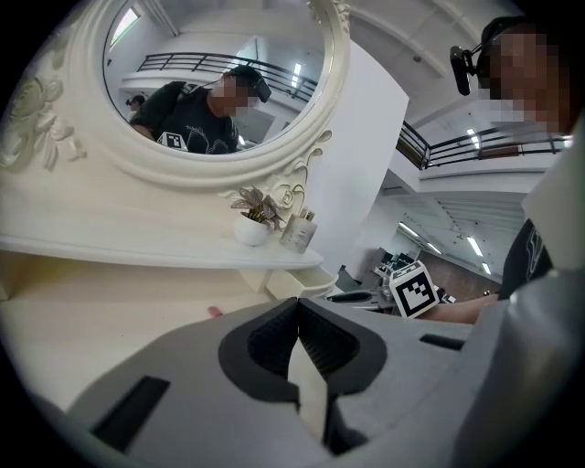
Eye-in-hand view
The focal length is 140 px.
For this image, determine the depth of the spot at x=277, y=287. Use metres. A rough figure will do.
~0.24 m.
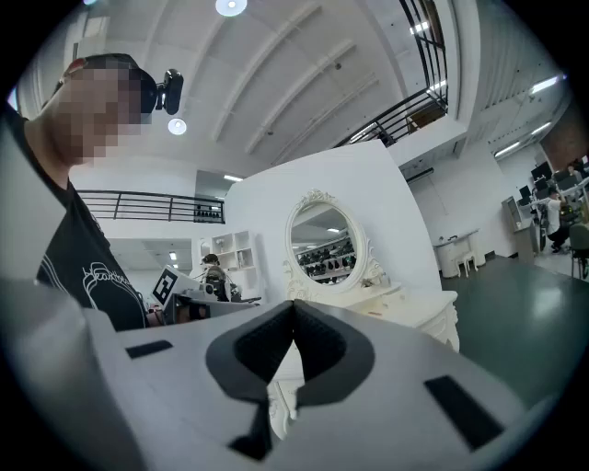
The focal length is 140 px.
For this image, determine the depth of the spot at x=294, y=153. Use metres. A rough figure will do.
~5.28 m.
